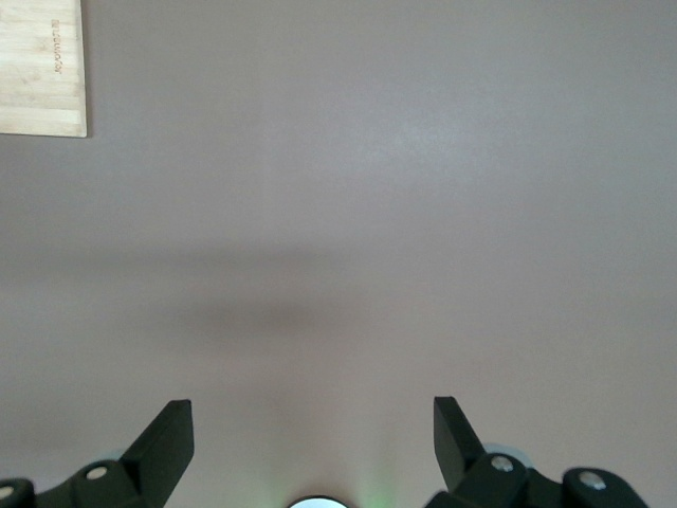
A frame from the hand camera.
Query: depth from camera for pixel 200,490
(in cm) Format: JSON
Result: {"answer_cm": 70.5}
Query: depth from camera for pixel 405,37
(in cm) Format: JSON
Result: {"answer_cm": 56.7}
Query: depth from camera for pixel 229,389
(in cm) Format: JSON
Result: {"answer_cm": 66.9}
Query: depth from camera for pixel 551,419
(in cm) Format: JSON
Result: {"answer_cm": 66.6}
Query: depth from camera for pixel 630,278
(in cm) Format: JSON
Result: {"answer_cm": 62.1}
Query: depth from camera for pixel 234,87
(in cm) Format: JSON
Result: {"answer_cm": 58.4}
